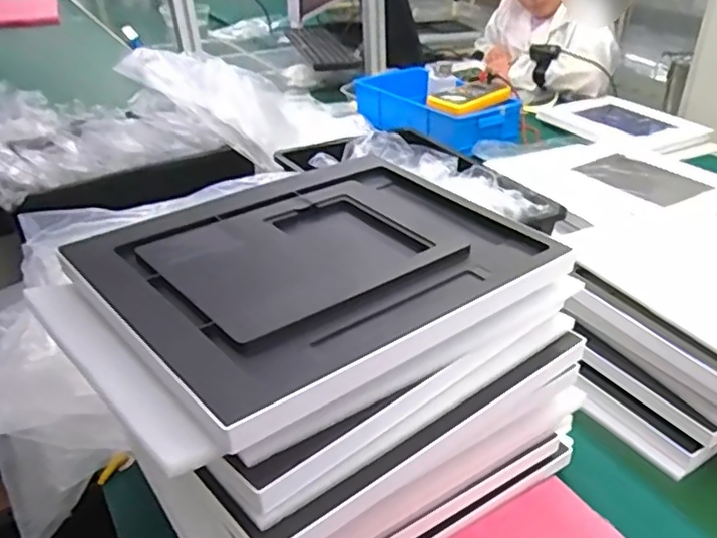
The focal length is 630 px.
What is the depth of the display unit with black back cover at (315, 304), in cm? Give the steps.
Endpoints: (204, 427), (554, 239)
True size: about 30.3 cm
Apparent size = sqrt((554 - 204)^2 + (427 - 239)^2) = 397 px
Distance = focal length * true size / apparent size = 630 * 30.3 / 397 = 48.1 cm
